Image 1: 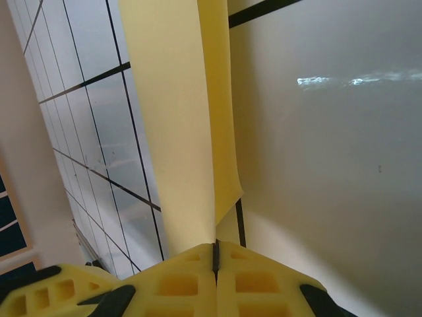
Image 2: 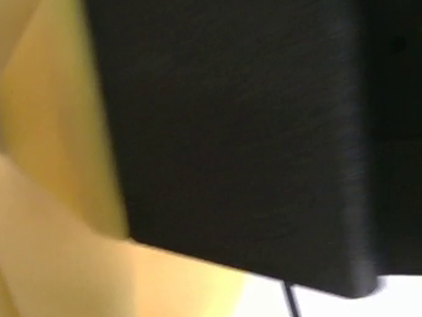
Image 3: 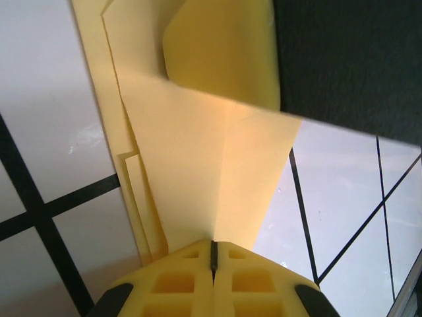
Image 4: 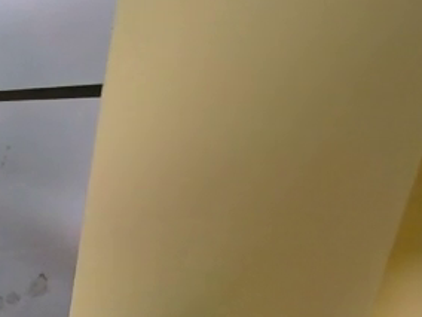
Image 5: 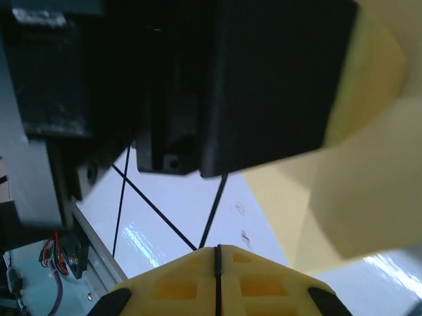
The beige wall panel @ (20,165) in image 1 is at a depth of 0.589 m.
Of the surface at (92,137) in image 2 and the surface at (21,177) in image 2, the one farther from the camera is the surface at (21,177) in image 2.
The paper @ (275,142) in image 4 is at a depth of 0.089 m.
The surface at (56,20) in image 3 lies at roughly 0.064 m from the camera.
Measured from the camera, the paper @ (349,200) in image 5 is 0.108 m away.
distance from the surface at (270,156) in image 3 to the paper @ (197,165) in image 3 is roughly 0.039 m
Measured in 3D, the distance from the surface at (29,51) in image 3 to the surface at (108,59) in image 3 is 0.018 m.
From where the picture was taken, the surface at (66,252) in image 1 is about 0.681 m away.
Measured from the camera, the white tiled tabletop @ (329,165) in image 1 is 0.077 m away.
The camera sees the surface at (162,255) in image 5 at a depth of 0.212 m.
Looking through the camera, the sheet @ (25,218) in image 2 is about 0.101 m away.
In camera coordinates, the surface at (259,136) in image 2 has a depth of 0.060 m.
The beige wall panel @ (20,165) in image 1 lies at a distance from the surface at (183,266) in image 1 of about 0.667 m.
